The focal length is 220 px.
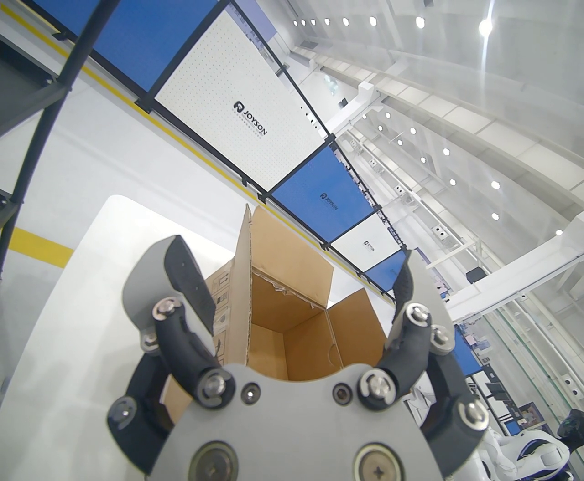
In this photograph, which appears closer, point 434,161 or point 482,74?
point 482,74

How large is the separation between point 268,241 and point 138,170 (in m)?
1.490

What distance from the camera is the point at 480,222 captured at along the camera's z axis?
5640 mm

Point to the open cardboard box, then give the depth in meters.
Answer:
[293, 282], 0.506 meters

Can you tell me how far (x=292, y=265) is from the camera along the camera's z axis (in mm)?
514

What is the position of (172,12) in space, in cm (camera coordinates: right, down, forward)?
(-99.9, -182.1, 157.5)

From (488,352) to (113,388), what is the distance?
7522 mm

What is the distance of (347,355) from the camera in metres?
0.475

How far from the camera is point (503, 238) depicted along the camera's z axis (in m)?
5.251

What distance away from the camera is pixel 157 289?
8.3 centimetres

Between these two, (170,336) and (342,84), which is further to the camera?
(342,84)

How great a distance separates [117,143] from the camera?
142.8cm

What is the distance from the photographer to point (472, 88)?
13.689 ft

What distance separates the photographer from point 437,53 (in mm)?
4320

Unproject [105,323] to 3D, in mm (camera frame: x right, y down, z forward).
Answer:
(-292, 125, 314)

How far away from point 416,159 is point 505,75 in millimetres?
3218

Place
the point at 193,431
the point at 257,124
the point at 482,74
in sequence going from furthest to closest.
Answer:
the point at 482,74 > the point at 257,124 > the point at 193,431

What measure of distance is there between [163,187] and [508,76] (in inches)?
223.21
